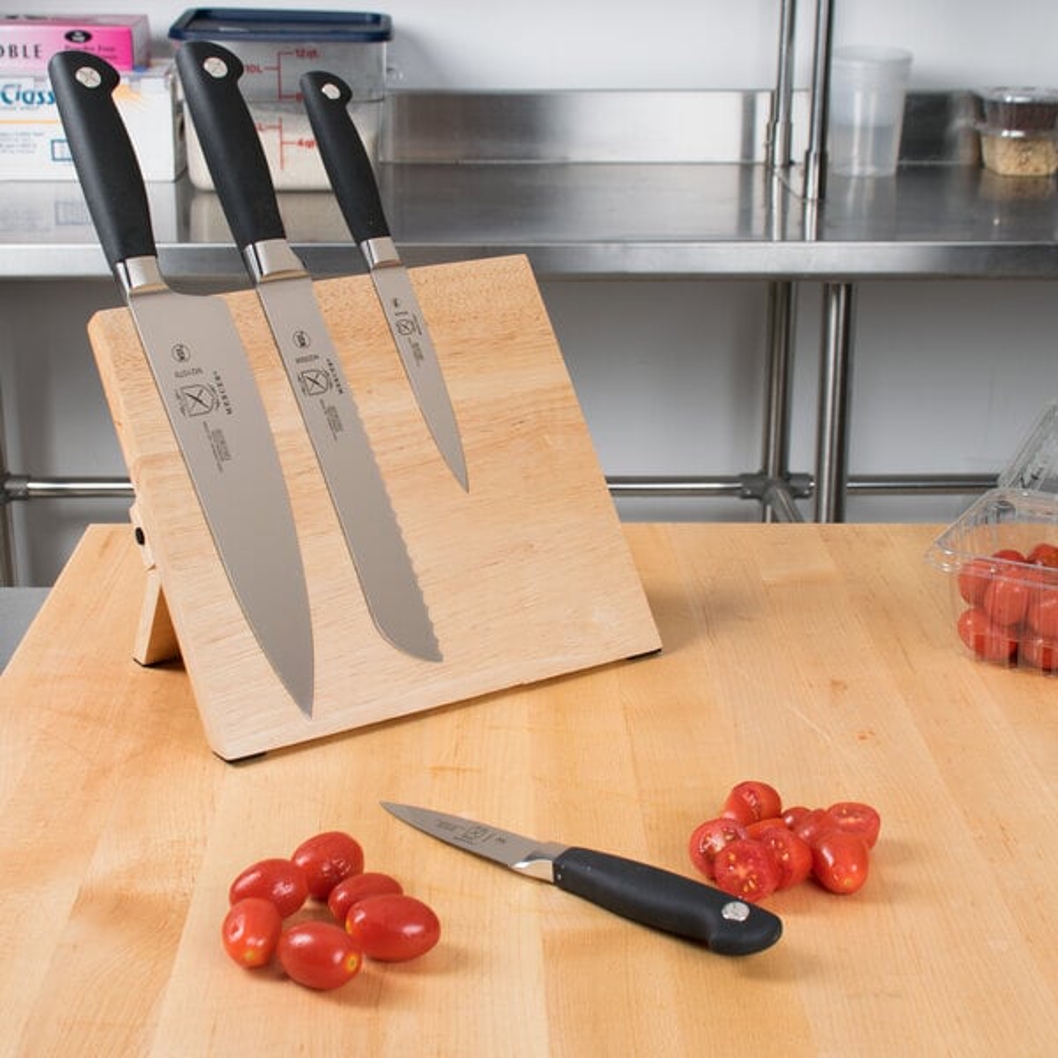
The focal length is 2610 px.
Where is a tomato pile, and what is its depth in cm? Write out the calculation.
Position in the image: (332, 937)
Edge pixels: (228, 910), (439, 923)
Size in pixels = √((439 - 228)² + (923 - 910)²) = 211 px
Actual size ≈ 8.4 cm
Depth = focal length · actual size / size in pixels = 2610 · 8.4 / 211 = 103.9 cm
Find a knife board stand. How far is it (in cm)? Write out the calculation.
Position in the image: (464, 547)
Edge pixels: (147, 563), (602, 478)
Size in pixels = √((602 - 147)² + (563 - 478)²) = 463 px
Actual size ≈ 22.3 cm
Depth = focal length · actual size / size in pixels = 2610 · 22.3 / 463 = 125.7 cm
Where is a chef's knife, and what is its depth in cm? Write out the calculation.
Position in the image: (196, 379)
Edge pixels: (64, 52), (307, 713)
Size in pixels = √((307 - 64)² + (713 - 52)²) = 704 px
Actual size ≈ 32.6 cm
Depth = focal length · actual size / size in pixels = 2610 · 32.6 / 704 = 120.9 cm
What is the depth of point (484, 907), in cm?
107.2
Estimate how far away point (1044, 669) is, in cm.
126.0
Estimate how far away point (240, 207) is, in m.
1.250
